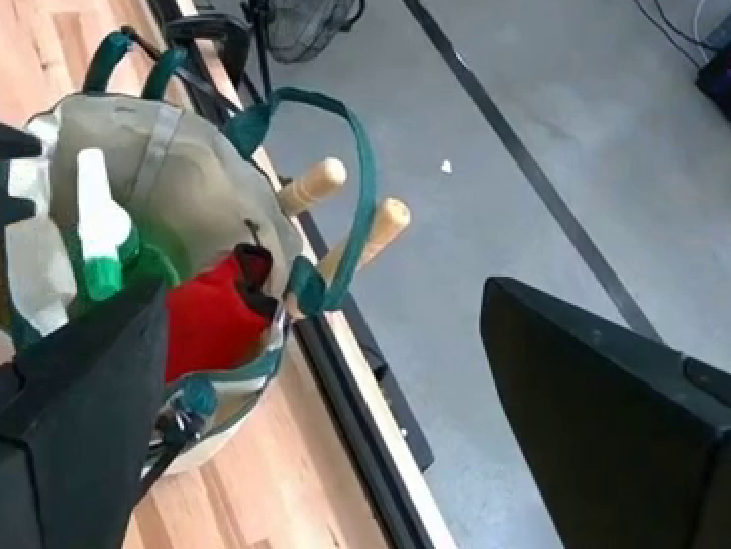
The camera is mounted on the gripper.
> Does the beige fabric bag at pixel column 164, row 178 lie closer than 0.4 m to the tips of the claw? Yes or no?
Yes
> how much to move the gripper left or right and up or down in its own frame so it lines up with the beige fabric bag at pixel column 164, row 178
Left 0.079 m / down 0.081 m
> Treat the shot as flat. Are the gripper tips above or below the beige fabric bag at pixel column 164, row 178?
Below
